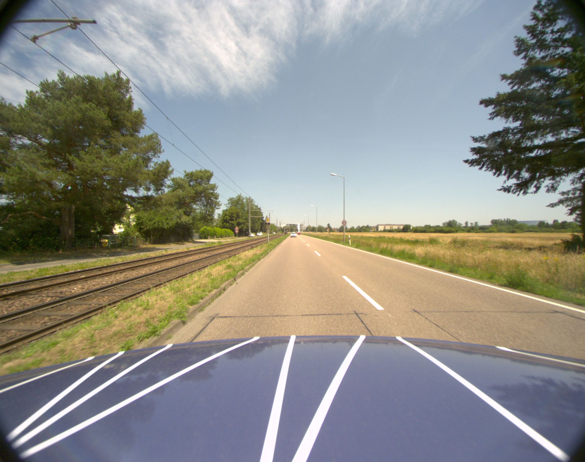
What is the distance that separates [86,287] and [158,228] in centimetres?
2432

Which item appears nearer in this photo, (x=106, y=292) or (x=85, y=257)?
(x=106, y=292)

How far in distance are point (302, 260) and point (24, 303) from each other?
9954 millimetres

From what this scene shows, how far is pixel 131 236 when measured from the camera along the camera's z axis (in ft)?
83.2

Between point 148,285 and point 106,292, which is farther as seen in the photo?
point 148,285

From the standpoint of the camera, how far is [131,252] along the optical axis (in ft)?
67.5

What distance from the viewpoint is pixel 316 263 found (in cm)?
1032

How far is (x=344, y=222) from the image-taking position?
84.2ft

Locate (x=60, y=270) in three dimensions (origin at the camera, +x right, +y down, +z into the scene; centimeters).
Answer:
(-1101, 175, 969)

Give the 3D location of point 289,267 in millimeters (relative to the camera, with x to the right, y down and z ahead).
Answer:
(-172, 1576, 9544)

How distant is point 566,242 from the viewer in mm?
14898

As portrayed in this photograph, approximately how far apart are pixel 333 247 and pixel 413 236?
23.9 m

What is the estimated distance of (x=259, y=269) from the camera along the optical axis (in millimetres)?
9081

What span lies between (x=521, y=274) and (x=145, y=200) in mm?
26367

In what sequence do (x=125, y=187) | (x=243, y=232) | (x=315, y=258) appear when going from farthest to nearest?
(x=243, y=232) → (x=125, y=187) → (x=315, y=258)

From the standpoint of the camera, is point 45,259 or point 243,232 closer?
point 45,259

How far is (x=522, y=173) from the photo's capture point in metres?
15.5

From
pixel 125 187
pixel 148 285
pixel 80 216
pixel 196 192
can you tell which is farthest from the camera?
pixel 196 192

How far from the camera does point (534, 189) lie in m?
16.9

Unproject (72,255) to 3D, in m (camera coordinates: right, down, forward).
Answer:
(-17.98, 1.78, 16.69)

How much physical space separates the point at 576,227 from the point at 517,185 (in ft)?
15.4

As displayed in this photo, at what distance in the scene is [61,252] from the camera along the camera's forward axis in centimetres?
1671

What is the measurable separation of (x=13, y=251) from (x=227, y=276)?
19.3 metres
